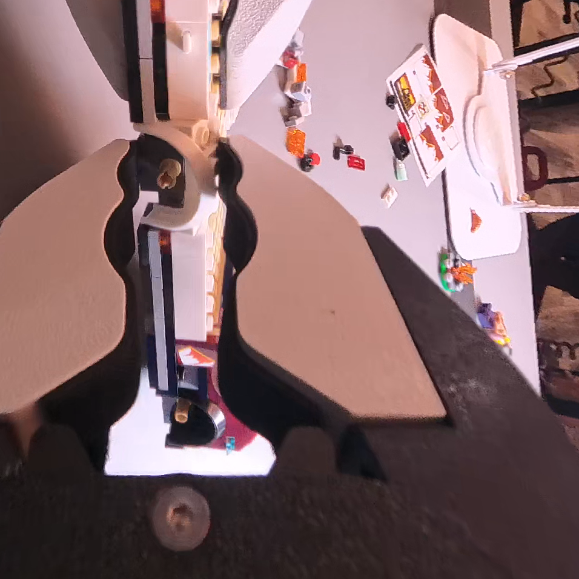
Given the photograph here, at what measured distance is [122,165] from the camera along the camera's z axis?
10.4 cm

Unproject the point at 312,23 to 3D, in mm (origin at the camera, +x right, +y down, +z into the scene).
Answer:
(15, -180, 310)

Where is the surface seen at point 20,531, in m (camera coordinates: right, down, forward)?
(-0.027, 0.023, 0.050)

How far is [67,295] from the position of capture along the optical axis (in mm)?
76

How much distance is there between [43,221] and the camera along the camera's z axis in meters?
0.086

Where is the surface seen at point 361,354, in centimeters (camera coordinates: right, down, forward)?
(0.9, 0.8, 7.8)

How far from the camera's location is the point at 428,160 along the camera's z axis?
43.4 centimetres

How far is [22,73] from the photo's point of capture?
0.166 metres

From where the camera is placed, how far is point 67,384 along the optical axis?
0.066 meters

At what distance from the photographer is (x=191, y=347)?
6.43 inches

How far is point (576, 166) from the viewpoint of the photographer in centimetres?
374.4

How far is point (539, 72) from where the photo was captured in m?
3.081
